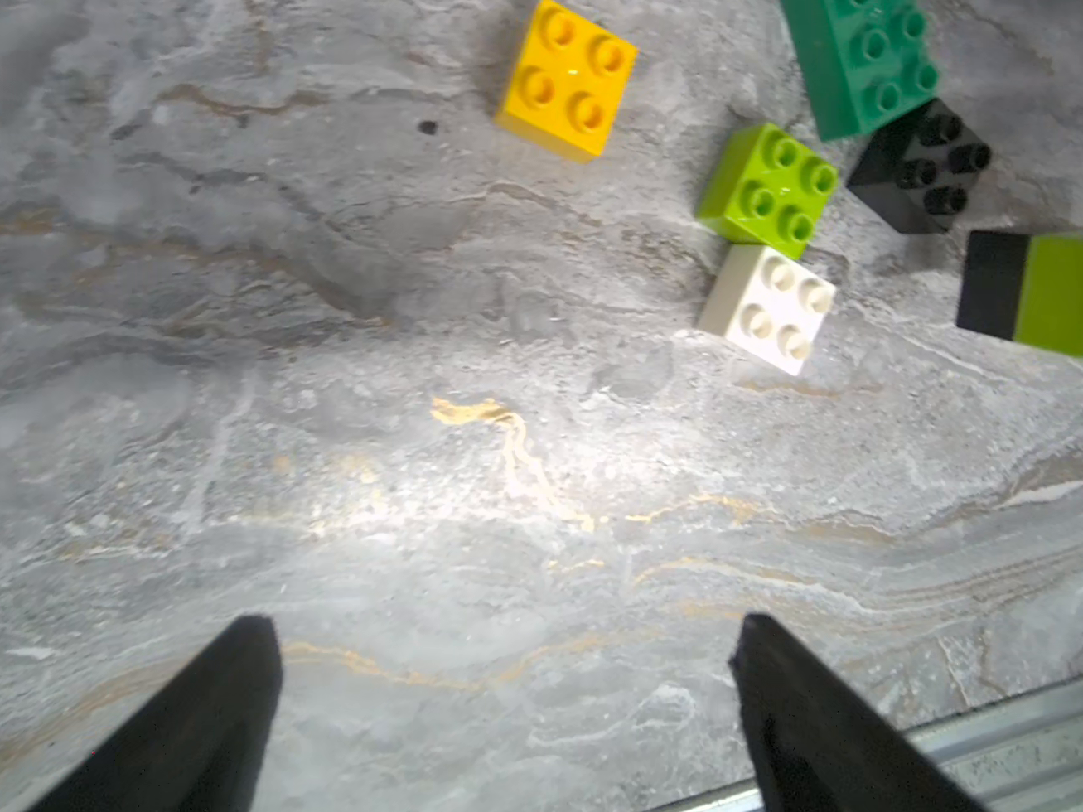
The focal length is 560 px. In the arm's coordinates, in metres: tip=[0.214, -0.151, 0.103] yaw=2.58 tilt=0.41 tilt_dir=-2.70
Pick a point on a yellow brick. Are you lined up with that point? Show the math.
Yellow brick: pixel (572, 69)
Going straight down, the gripper lands at: (443, 462)
Error right in the picture ≈ 0.036 m
Error up in the picture ≈ 0.114 m
Picture right, in the arm's axes = (cos(yaw), sin(yaw)) = (cos(2.58), sin(2.58)) = (-0.846, 0.533)
Picture up, in the arm's axes = (-sin(yaw), cos(yaw)) = (-0.533, -0.846)
Move = error right × picture right + error up × picture up = 0.036 × (-0.846, 0.533) + 0.114 × (-0.533, -0.846) = (-0.091, -0.077) m
Target = tip + move = (0.214, -0.151) + (-0.091, -0.077) = (0.123, -0.228) m
Length of the move = √((-0.091)² + (-0.077)²) = 0.119 m
Lined up (within 0.02 m)? 0.119 ≥ 0.02, so no
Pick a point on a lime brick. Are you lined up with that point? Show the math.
Lime brick: pixel (771, 186)
Going straight down, the gripper lands at: (443, 462)
Error right in the picture ≈ 0.104 m
Error up in the picture ≈ 0.085 m
Picture right, in the arm's axes = (cos(yaw), sin(yaw)) = (cos(2.58), sin(2.58)) = (-0.846, 0.533)
Picture up, in the arm's axes = (-sin(yaw), cos(yaw)) = (-0.533, -0.846)
Move = error right × picture right + error up × picture up = 0.104 × (-0.846, 0.533) + 0.085 × (-0.533, -0.846) = (-0.133, -0.016) m
Target = tip + move = (0.214, -0.151) + (-0.133, -0.016) = (0.081, -0.167) m
Length of the move = √((-0.133)² + (-0.016)²) = 0.134 m
Lined up (within 0.02 m)? 0.134 ≥ 0.02, so no
